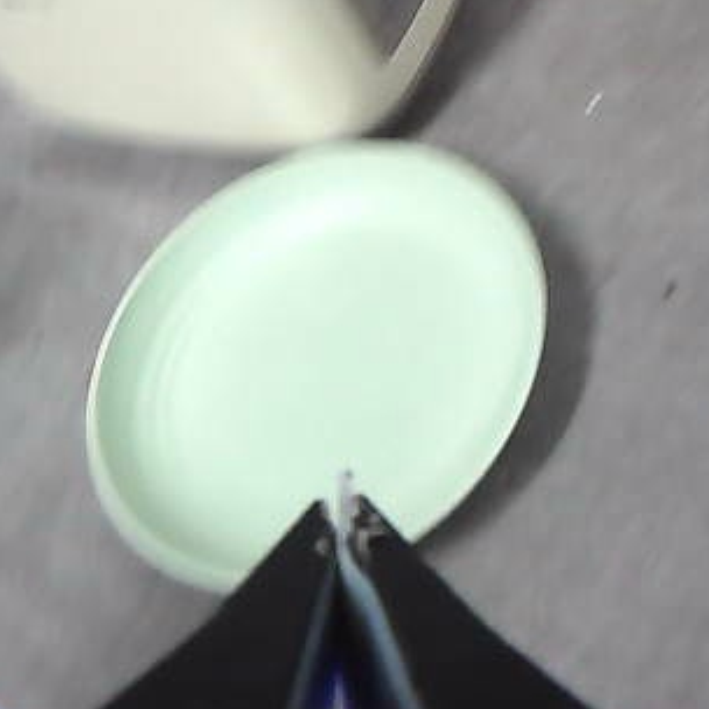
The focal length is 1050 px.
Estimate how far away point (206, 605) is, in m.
0.411
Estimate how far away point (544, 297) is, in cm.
40.9
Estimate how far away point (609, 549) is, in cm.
35.2
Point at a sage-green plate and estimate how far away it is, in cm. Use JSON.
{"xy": [341, 316], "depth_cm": 44.2}
